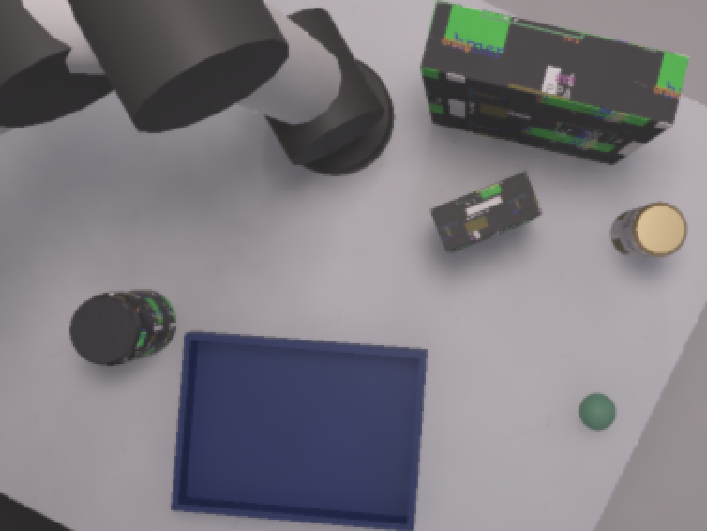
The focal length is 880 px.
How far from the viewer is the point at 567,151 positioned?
3.079ft

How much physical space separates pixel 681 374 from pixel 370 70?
3.994 feet

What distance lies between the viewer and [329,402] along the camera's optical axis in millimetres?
999

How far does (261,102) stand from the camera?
0.65 metres

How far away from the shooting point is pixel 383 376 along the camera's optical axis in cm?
99.1

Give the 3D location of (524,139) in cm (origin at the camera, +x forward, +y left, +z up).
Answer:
(93.6, -18.3, 13.5)

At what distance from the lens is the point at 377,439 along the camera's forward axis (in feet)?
3.25

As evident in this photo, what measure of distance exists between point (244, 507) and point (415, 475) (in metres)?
0.19

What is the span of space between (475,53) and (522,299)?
0.36 metres

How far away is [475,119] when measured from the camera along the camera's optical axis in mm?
883

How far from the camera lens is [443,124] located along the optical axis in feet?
3.19

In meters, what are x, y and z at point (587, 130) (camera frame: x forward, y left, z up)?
(0.790, -0.214, 0.123)

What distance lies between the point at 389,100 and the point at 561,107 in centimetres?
27.9

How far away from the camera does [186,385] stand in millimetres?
988

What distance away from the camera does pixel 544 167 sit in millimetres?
971

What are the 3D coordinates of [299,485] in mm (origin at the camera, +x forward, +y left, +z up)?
(1003, 60, -246)
